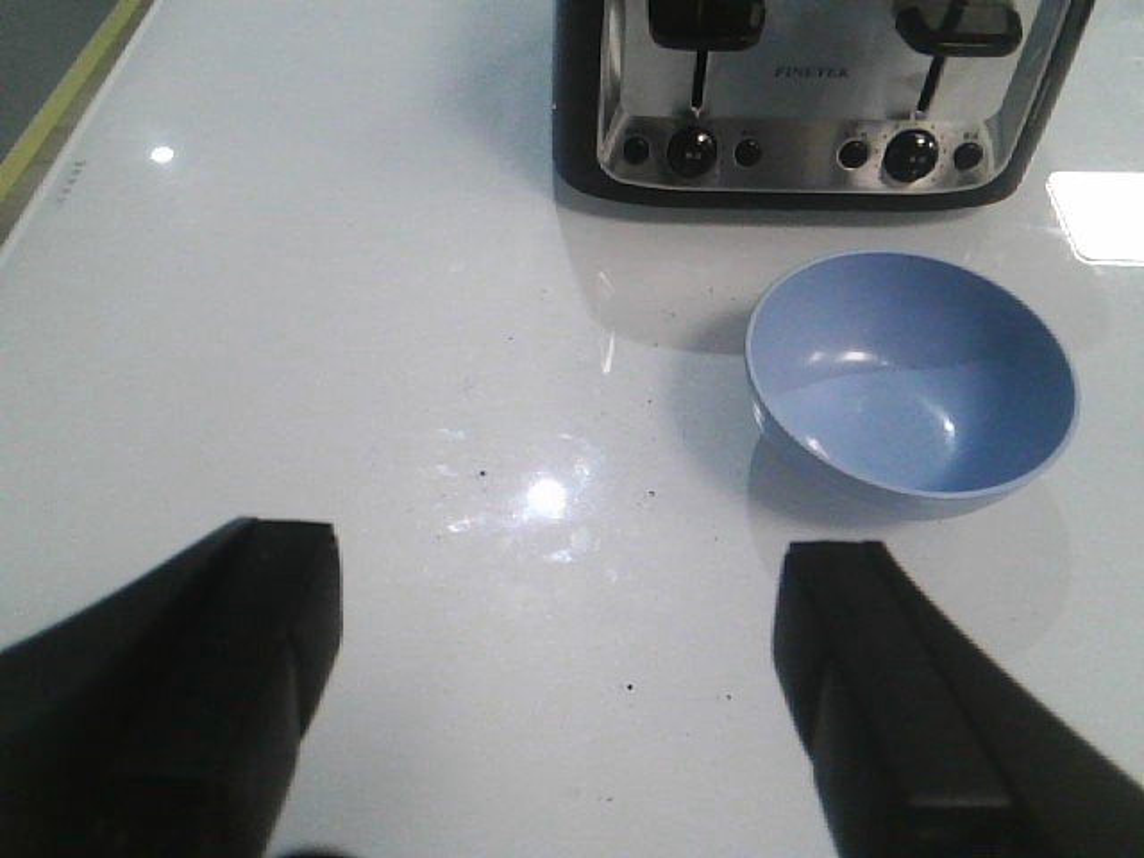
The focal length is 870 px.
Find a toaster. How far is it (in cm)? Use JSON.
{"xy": [692, 102], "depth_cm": 45.0}
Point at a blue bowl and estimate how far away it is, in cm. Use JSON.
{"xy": [907, 379], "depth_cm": 42.3}
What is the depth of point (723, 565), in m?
0.372
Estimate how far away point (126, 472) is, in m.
0.406
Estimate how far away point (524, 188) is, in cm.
52.5
